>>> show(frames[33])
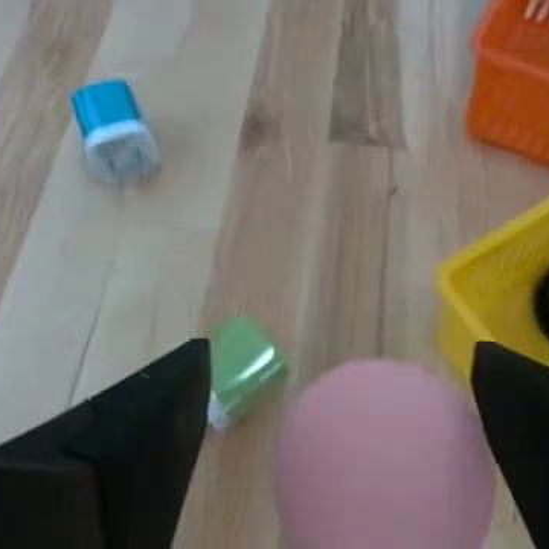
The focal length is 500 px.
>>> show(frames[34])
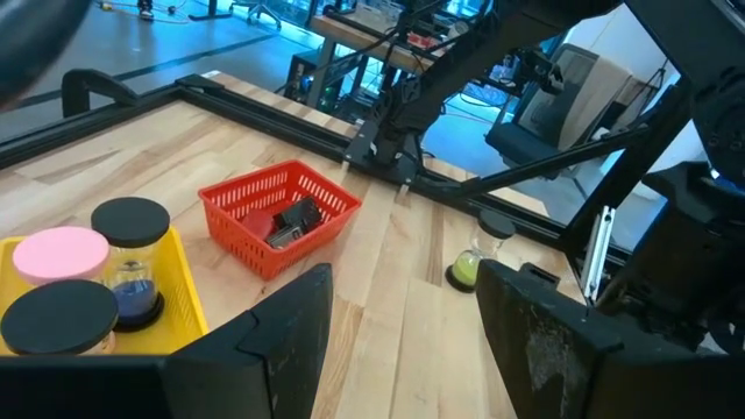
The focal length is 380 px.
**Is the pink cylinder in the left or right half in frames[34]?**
left

